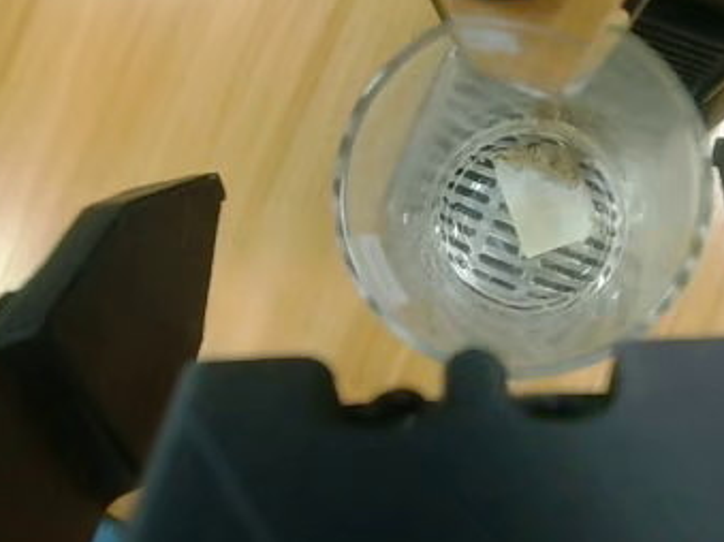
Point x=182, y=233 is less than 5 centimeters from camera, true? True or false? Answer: false
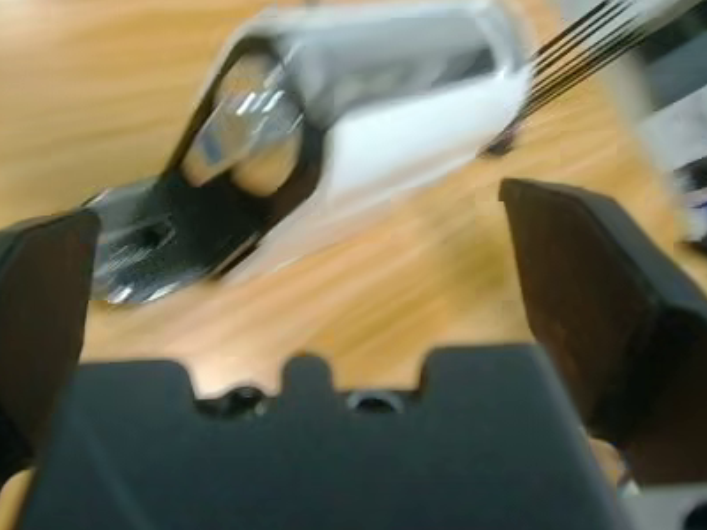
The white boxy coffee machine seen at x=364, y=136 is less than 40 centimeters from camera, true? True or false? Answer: true
